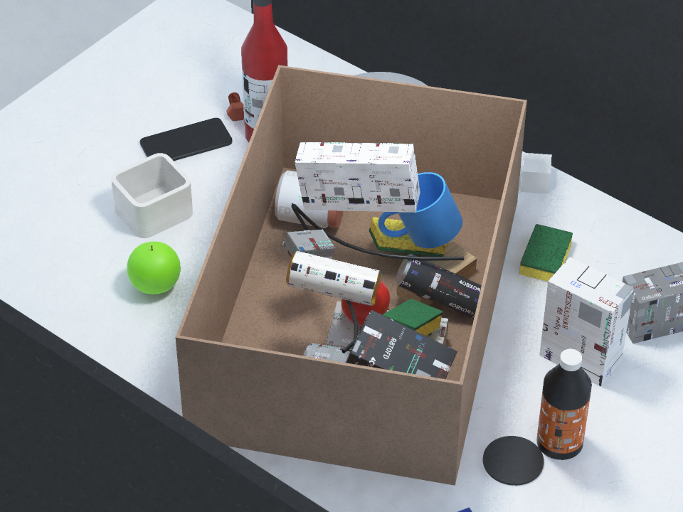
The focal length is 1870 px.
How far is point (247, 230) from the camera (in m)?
2.916
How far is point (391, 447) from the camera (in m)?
2.636
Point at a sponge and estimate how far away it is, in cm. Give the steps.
Location: (416, 316)
Edges: (398, 306), (439, 326)
Span in pixels = sqrt((439 - 398)**2 + (326 - 306)**2) = 46 px
Real span ~ 6.8 cm
Depth = focal length * real span / span in pixels = 1870 * 6.8 / 46 = 276.4 cm
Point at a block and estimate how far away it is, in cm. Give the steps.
Location: (536, 173)
Edges: (534, 192), (537, 153)
Span in pixels = sqrt((537 - 534)**2 + (192 - 153)**2) = 39 px
Real span ~ 6.3 cm
Depth = focal length * real span / span in pixels = 1870 * 6.3 / 39 = 302.1 cm
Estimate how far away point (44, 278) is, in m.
2.953
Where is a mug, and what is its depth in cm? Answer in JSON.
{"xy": [429, 215], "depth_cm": 283.2}
